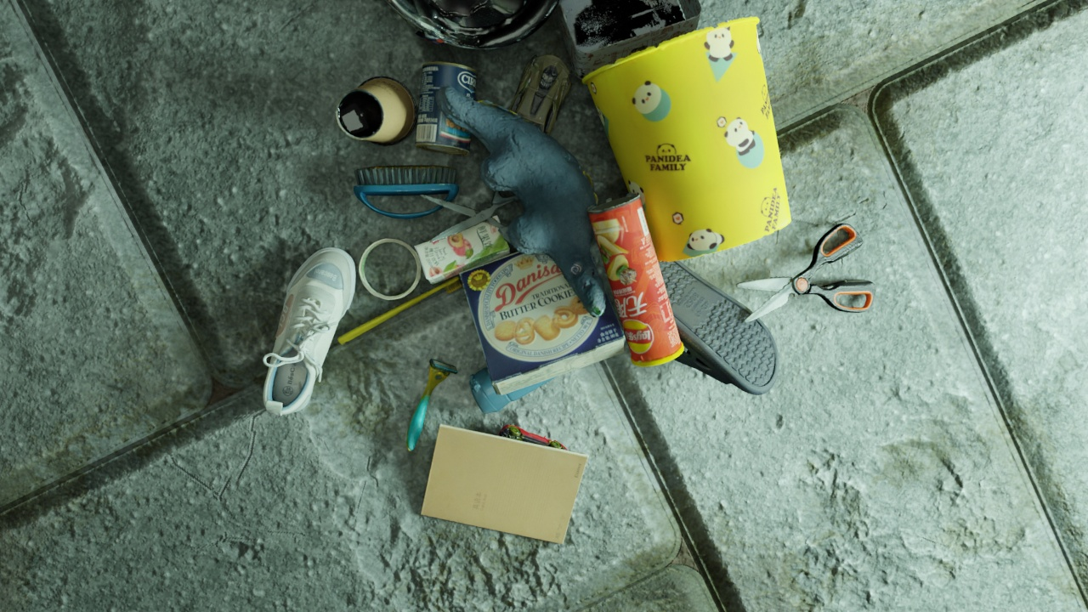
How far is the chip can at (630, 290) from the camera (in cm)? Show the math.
Opposite edges: (612, 201), (661, 364)
Physical size parallel to the image plane ≈ 21.7 cm
Apparent size = sqrt((661 - 612)^2 + (364 - 201)^2) = 170 px
Focal length ≈ 780 px
Depth = focal length * physical size / apparent size = 780 * 21.7 / 170 = 99.6 cm
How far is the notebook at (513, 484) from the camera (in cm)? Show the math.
Opposite edges: (430, 468), (576, 499)
Physical size parallel to the image plane ≈ 21.1 cm
Apparent size = sqrt((576 - 430)^2 + (499 - 468)^2) = 149 px
Depth = focal length * physical size / apparent size = 780 * 21.1 / 149 = 110.5 cm
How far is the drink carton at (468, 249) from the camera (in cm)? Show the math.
Opposite edges: (421, 267), (504, 238)
Physical size parallel to the image plane ≈ 12.2 cm
Apparent size = sqrt((504 - 421)^2 + (267 - 238)^2) = 88 px
Depth = focal length * physical size / apparent size = 780 * 12.2 / 88 = 108.1 cm
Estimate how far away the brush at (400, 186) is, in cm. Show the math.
Opposite edges: (353, 192), (458, 192)
Physical size parallel to the image plane ≈ 14.3 cm
Apparent size = 458 - 353 = 105 px
Depth = focal length * physical size / apparent size = 780 * 14.3 / 105 = 106.2 cm
